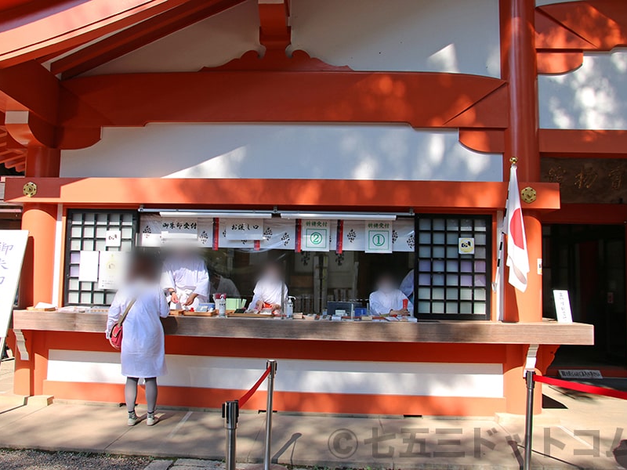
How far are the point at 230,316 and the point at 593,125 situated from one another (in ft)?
17.1

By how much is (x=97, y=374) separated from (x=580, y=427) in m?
6.07

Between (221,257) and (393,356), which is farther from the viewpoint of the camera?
(221,257)

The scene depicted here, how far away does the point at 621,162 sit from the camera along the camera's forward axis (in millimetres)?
8201

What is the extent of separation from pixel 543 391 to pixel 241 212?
213 inches

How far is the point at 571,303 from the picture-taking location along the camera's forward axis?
10.2 metres

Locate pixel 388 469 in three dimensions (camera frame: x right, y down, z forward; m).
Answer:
(0.72, 2.27, 4.70)

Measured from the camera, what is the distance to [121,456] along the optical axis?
485 centimetres

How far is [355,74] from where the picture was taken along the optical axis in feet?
20.5

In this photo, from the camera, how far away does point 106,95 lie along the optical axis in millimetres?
6351

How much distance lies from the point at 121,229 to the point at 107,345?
5.00 feet

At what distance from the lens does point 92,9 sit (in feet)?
15.9

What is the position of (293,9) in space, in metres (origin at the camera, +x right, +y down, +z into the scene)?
(-0.27, -3.00, 6.39)

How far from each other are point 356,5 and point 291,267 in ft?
12.5

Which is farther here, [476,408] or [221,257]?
[221,257]

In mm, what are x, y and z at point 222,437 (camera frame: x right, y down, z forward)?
(-1003, 2243, 5320)

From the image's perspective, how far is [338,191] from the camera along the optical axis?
6016 mm

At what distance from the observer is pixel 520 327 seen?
18.8 feet

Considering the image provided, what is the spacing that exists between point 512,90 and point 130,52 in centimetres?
501

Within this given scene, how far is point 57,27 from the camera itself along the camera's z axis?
484 cm
